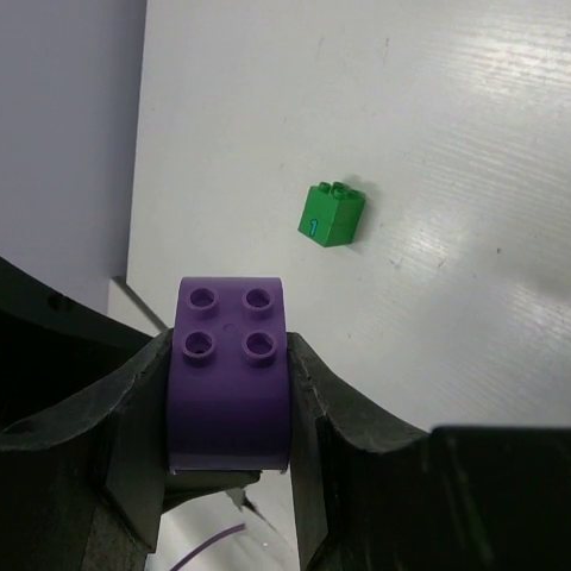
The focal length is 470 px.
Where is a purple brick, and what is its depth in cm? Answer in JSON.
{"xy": [228, 401], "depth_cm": 11.8}
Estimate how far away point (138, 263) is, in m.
0.692
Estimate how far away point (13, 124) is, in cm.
58.1
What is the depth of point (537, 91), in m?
0.255
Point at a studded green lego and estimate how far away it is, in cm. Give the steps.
Pixel: (333, 207)
Endpoints: (305, 205), (358, 223)
Size in pixels = sqrt((358 - 305)^2 + (223 - 205)^2) = 56 px
Real size: about 4.3 cm
Depth = focal length * real size / size in pixels = 470 * 4.3 / 56 = 36.1 cm
